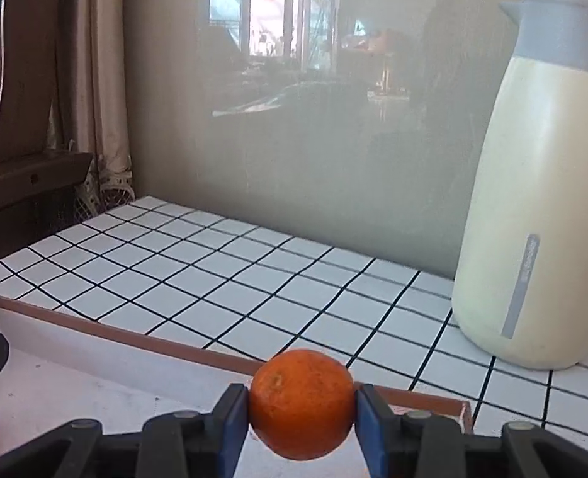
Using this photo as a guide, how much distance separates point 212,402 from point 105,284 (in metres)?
0.200

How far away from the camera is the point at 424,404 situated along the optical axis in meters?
0.228

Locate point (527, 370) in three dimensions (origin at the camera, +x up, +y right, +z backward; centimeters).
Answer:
(-9.6, 17.7, -31.5)

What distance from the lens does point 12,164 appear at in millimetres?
529

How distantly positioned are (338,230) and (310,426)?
416 millimetres

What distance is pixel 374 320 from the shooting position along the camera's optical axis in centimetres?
37.5

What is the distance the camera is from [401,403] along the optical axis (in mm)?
232

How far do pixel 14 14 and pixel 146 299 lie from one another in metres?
0.433

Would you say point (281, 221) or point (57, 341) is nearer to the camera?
point (57, 341)

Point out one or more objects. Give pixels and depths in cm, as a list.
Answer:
- jug [559, 196]: 27.0 cm
- dimpled orange [303, 404]: 13.1 cm
- grid tabletop [251, 291]: 41.1 cm

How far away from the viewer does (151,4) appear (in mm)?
576

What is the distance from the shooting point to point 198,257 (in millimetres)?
468

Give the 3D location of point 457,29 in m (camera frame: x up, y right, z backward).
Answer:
(0.203, 0.153, -0.400)

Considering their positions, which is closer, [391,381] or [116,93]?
[391,381]

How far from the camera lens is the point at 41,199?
0.581 m

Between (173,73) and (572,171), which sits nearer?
(572,171)

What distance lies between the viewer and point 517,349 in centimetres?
31.0

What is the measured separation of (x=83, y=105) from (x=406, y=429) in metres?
0.656
